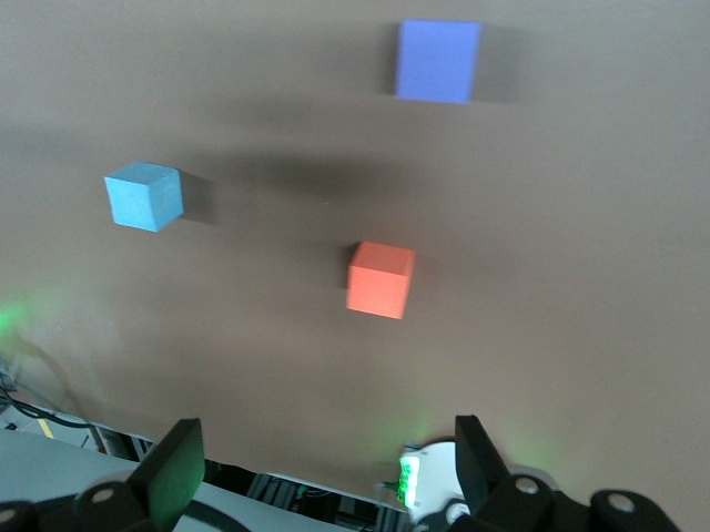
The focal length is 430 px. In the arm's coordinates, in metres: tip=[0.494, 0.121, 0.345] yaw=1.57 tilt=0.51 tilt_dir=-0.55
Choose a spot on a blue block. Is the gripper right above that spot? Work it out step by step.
Blue block: pixel (437, 49)
Going straight down, the gripper lands at: (435, 160)
Offset right in the image ≈ 0.000 m
Offset up in the image ≈ 0.109 m
Image right, in the arm's axes = (cos(yaw), sin(yaw)) = (cos(1.57), sin(1.57)) = (0.001, 1.000)
Image up, in the arm's axes = (-sin(yaw), cos(yaw)) = (-1.000, 0.001)
Move = offset right * image right + offset up * image up = 0.000 * (0.001, 1.000) + 0.109 * (-1.000, 0.001) = (-0.109, 0.000) m
New position = tip + move = (0.494, 0.121) + (-0.109, 0.000) = (0.385, 0.121) m
Length of the move = sqrt((-0.109)^2 + 0.000^2) = 0.109 m
Lined up (within 0.02 m)? 0.109 >= 0.02, so no
